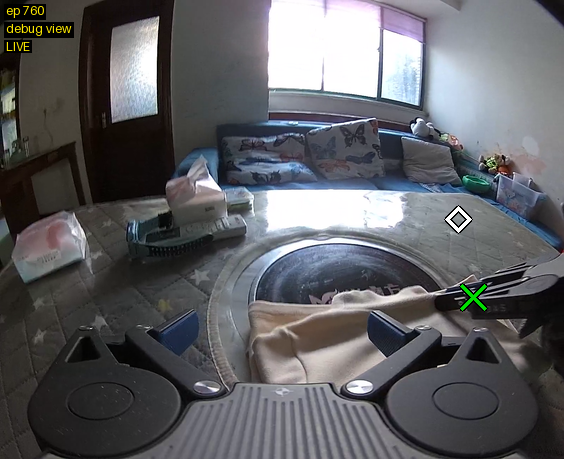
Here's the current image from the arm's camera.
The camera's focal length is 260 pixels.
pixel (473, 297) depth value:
18.4 cm
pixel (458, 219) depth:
48.4 cm
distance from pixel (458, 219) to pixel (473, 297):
38.7 cm
